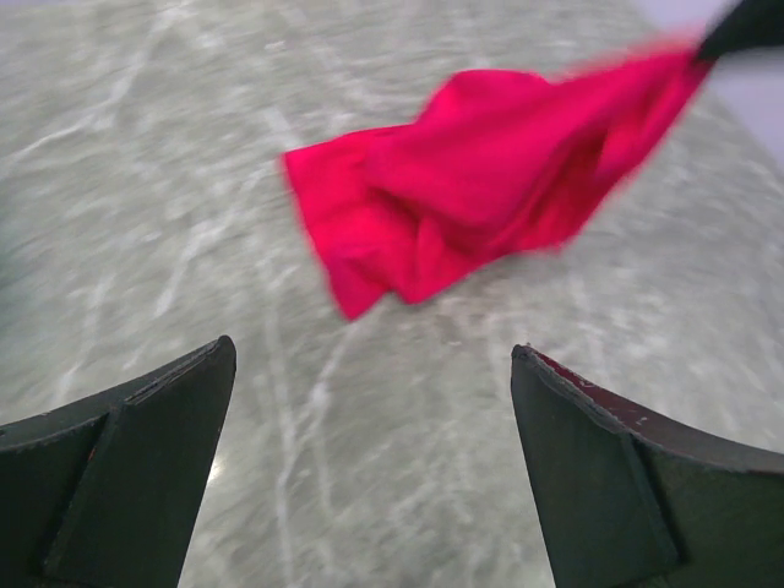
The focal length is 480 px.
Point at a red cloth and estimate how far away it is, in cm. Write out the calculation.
Position in the image: (510, 158)
Opposite edges: (311, 238), (699, 85)
Apparent size = sqrt((699 - 311)^2 + (238 - 85)^2) = 417 px
Physical size: about 29.1 cm
Depth = focal length * physical size / apparent size = 480 * 29.1 / 417 = 33.5 cm
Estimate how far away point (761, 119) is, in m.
0.674
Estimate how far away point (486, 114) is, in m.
0.360
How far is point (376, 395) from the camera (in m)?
0.366
